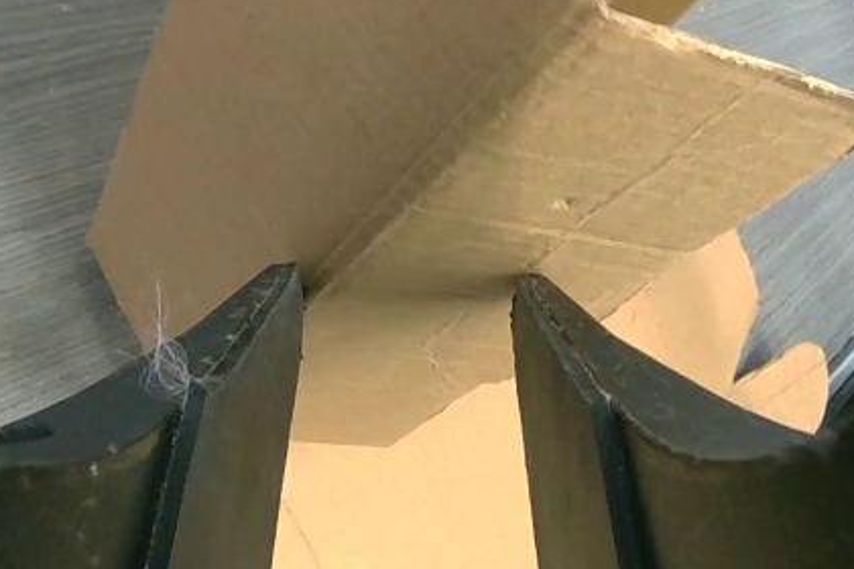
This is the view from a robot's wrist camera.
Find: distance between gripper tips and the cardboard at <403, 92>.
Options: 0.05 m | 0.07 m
0.05 m

